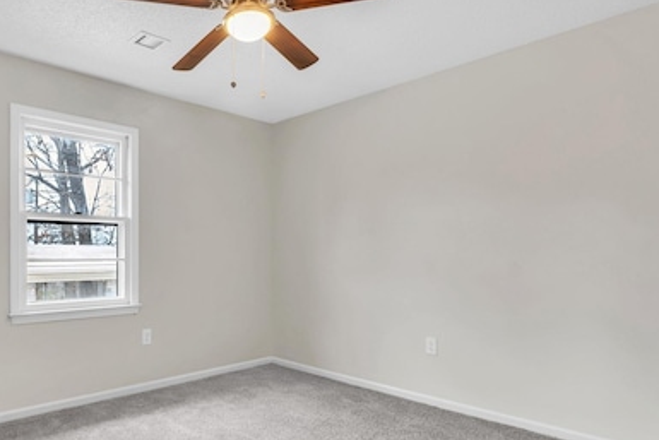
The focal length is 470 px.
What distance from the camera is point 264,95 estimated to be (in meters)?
3.95

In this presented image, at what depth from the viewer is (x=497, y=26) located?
3026 millimetres

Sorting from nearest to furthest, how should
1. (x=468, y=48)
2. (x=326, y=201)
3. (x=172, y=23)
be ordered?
(x=172, y=23) < (x=468, y=48) < (x=326, y=201)

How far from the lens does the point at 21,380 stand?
285 cm

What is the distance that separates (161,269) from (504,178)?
2.67m

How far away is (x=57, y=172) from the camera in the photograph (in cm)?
328

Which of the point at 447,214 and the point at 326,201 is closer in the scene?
the point at 447,214

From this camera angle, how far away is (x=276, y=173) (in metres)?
4.78

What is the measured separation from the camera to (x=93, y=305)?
3.33 m

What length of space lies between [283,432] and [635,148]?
2.56 meters

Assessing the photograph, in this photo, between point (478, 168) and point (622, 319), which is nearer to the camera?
point (622, 319)

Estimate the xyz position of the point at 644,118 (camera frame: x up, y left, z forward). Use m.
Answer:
(0.51, -1.64, 2.83)

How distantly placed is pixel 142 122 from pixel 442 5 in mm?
2353

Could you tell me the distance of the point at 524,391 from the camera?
10.1 ft

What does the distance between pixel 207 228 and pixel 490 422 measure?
271cm

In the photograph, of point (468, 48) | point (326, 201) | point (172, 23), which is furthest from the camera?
point (326, 201)

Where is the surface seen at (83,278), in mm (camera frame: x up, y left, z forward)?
(-442, 1893, 3347)

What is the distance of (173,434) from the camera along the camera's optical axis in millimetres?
2680

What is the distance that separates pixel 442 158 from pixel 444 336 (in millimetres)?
1288

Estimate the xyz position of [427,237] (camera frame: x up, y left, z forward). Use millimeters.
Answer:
(-145, -701, 3636)

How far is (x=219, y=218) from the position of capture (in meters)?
4.28

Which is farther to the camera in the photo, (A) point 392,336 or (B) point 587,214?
(A) point 392,336

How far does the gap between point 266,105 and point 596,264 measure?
2815mm
